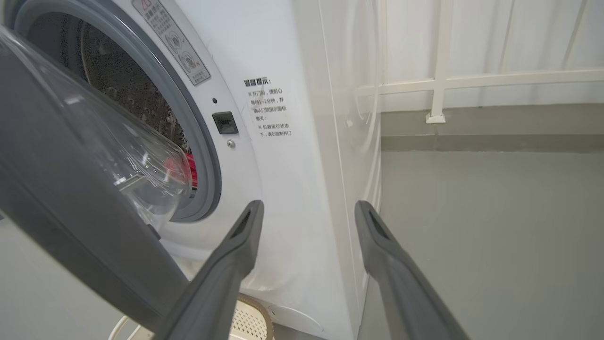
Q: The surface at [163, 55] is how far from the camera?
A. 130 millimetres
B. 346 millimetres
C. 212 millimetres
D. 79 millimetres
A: C.
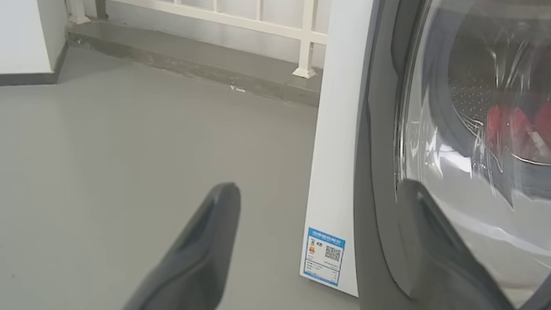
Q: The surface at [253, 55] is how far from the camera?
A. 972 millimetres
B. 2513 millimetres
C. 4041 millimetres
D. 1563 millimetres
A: D.
